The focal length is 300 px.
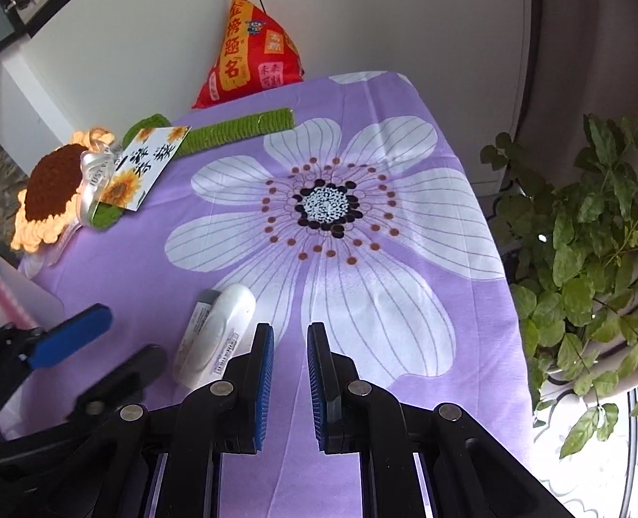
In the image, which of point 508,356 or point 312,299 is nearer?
point 508,356

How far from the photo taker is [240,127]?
26.5cm

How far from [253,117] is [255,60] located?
0.500 ft

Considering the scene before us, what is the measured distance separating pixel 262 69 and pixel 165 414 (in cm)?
40.6

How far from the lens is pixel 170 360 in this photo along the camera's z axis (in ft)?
0.554

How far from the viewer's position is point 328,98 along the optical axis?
11.44 inches

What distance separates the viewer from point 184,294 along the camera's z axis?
0.194 meters

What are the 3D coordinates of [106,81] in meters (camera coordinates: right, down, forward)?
(-0.444, -0.384, 0.426)

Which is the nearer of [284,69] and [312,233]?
[312,233]

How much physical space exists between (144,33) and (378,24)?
0.437m

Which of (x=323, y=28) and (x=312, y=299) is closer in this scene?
(x=312, y=299)

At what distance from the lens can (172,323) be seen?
0.184 meters

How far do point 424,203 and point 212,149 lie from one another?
0.216m

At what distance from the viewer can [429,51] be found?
44.4cm

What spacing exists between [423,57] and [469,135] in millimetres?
244

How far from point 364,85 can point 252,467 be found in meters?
0.360

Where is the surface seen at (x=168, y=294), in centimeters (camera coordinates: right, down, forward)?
(-11.1, 2.7, 19.8)

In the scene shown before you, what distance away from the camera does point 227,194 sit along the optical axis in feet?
0.776

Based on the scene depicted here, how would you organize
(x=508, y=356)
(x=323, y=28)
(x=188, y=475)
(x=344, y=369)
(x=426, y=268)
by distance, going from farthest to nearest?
(x=323, y=28) > (x=426, y=268) > (x=508, y=356) > (x=344, y=369) > (x=188, y=475)

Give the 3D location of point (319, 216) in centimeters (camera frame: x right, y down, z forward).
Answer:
(0.1, -2.9, 20.7)

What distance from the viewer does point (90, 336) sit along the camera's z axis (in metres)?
0.127

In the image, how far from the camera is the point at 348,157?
23.1 centimetres

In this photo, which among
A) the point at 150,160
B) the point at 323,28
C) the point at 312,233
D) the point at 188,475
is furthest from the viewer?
the point at 323,28
